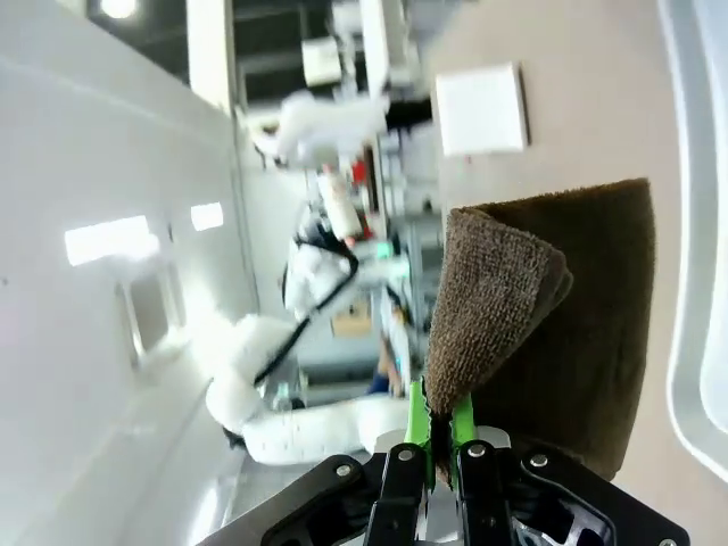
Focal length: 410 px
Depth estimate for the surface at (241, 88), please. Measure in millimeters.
5374mm or so.

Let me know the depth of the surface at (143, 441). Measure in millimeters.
Estimated at 2435mm.

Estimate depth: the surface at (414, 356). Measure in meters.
2.471m, roughly.

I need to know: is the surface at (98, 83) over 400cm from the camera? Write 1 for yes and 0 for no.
0

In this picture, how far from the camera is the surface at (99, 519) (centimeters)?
The camera is 171.8cm from the surface at (99, 519).

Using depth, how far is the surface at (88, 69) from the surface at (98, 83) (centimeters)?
Straight line: 15.1cm.

